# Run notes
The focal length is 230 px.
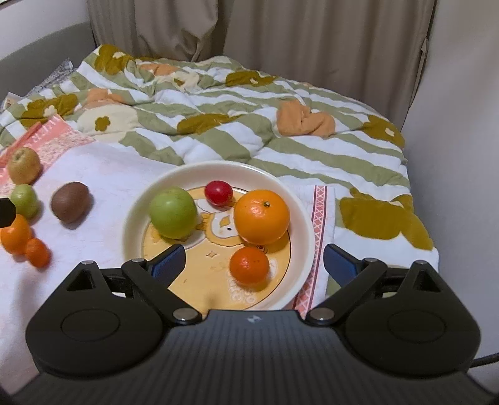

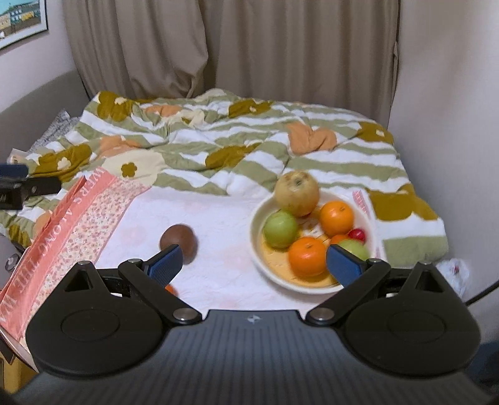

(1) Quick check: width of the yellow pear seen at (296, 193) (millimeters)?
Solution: 71 mm
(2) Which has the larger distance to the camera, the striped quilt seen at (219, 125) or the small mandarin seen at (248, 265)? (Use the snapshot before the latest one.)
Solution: the striped quilt
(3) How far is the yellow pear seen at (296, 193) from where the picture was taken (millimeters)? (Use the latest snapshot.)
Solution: 333 mm
